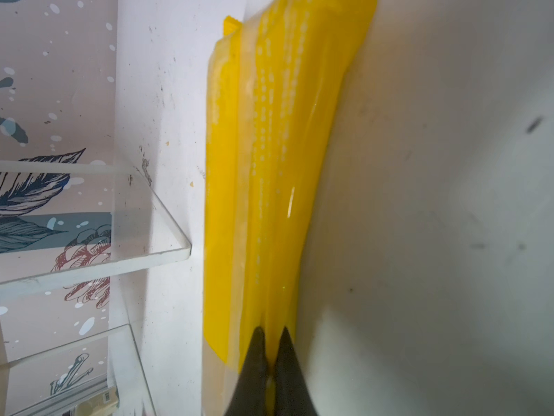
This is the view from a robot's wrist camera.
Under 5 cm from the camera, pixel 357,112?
no

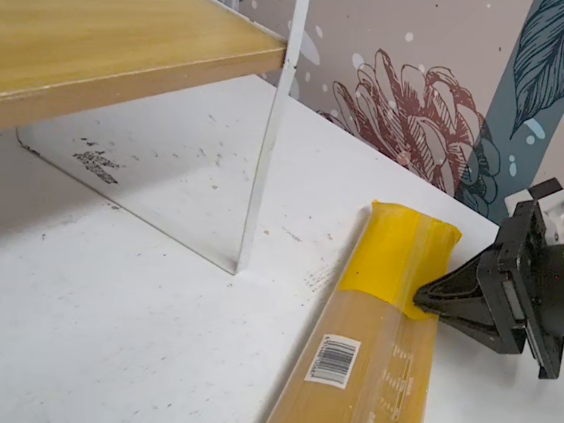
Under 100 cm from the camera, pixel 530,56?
yes

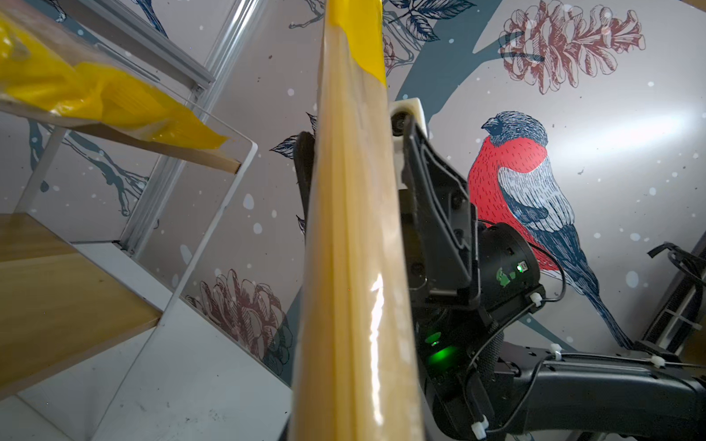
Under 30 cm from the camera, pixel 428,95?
no

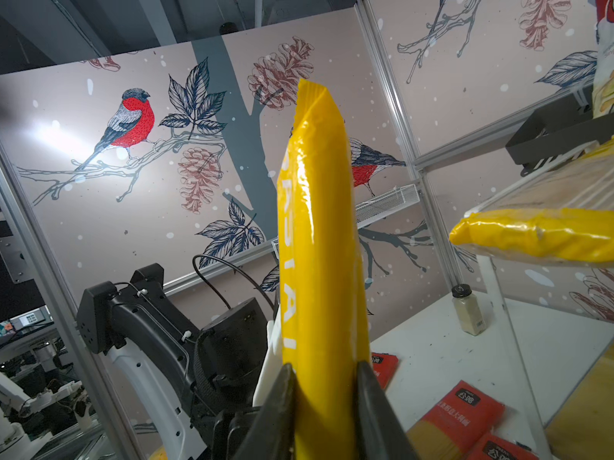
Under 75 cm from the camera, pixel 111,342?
yes

